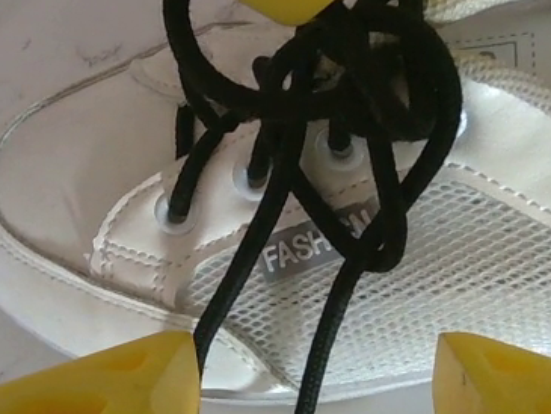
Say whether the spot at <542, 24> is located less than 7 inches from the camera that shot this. Yes.
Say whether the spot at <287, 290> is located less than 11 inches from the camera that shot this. Yes.
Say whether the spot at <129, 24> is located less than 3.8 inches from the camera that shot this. No.
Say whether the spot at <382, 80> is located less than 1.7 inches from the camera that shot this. No.
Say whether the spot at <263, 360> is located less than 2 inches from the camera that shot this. No.
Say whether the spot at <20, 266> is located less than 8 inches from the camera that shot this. Yes.
